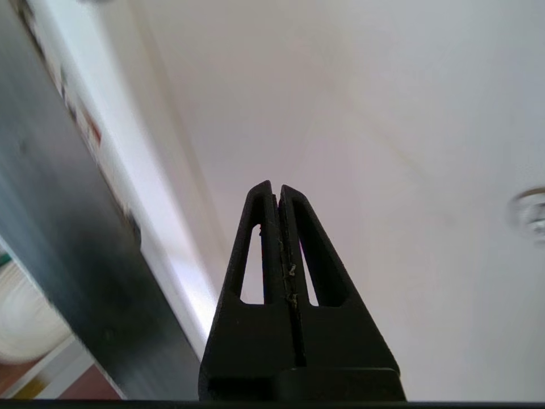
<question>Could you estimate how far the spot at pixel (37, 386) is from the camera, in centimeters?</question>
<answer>About 61.4 centimeters.</answer>
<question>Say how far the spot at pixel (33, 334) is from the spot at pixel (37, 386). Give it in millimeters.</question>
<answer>About 89 millimeters.</answer>
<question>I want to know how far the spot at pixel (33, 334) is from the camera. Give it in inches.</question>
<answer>About 24.7 inches.</answer>
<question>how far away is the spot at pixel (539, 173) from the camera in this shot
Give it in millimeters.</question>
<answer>About 307 millimeters.</answer>
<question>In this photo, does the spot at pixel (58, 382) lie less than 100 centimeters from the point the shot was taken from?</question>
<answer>Yes.</answer>
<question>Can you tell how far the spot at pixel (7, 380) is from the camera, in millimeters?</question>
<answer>About 616 millimeters.</answer>
